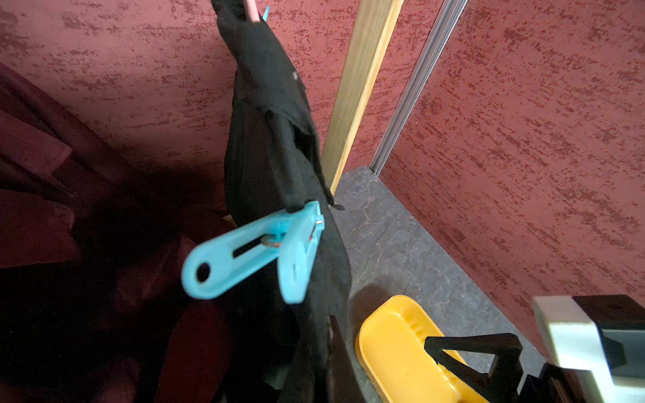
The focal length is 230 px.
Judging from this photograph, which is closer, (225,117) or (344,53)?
(225,117)

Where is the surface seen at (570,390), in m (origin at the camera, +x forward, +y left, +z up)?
(0.172, -0.191, -0.136)

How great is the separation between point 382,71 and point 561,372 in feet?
1.774

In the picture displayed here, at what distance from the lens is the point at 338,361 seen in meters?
0.069

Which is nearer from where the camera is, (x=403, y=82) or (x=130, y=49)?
(x=130, y=49)

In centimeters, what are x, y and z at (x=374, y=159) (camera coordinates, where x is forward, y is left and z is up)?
(80.9, -19.6, 13.7)

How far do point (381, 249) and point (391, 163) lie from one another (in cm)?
31.3

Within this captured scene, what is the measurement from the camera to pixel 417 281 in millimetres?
580

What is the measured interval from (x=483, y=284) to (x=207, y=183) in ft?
2.502

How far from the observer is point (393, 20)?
23.8 centimetres

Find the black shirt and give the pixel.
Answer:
(269, 104)

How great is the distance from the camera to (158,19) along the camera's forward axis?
0.869ft

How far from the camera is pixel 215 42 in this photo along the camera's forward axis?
0.311m

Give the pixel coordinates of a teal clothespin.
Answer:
(251, 251)

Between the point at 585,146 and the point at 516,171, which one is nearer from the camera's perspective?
the point at 585,146

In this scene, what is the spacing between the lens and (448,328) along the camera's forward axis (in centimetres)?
52.3

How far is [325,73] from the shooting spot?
0.444m

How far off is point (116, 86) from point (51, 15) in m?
0.073

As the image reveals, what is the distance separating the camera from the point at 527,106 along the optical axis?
0.453 m
